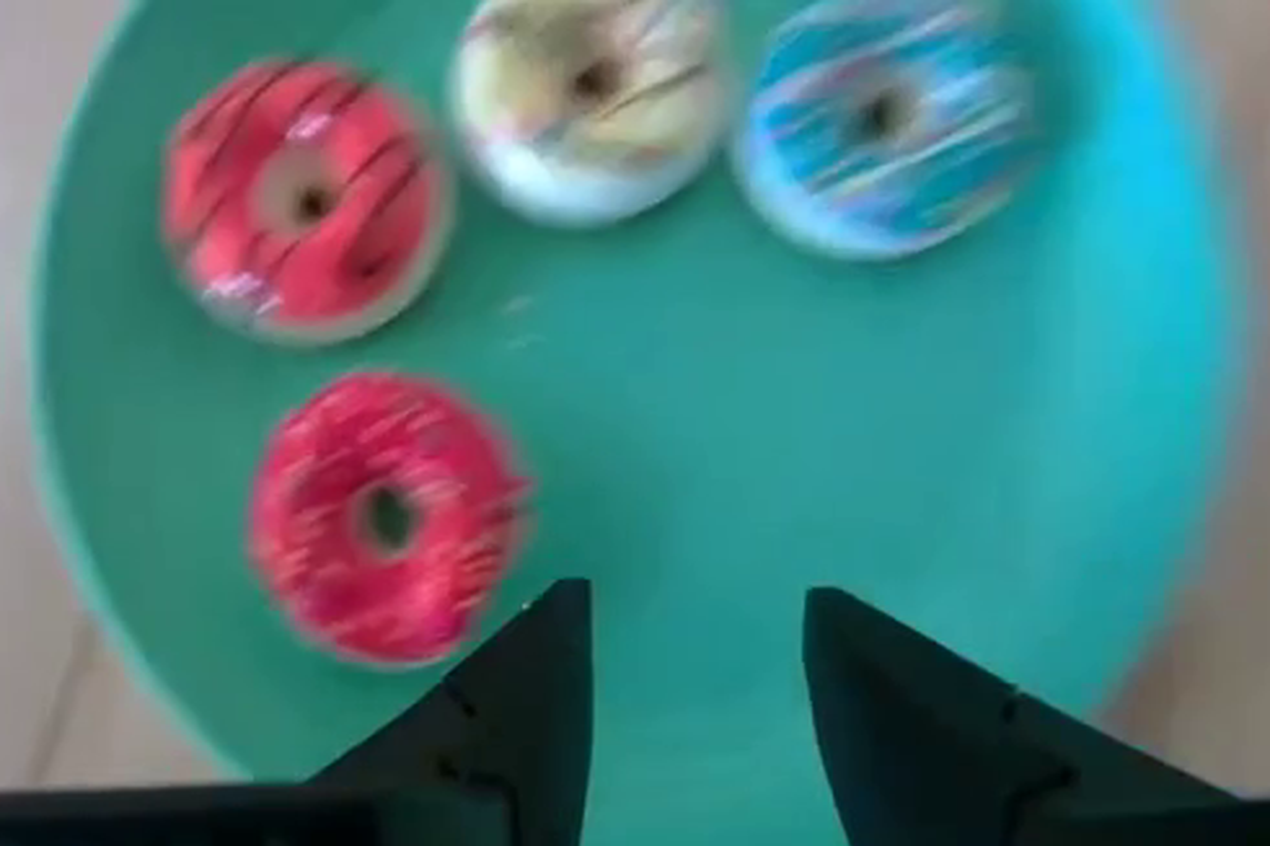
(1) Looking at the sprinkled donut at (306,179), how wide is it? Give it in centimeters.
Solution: approximately 4.8cm
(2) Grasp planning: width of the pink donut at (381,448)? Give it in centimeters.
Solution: approximately 4.4cm
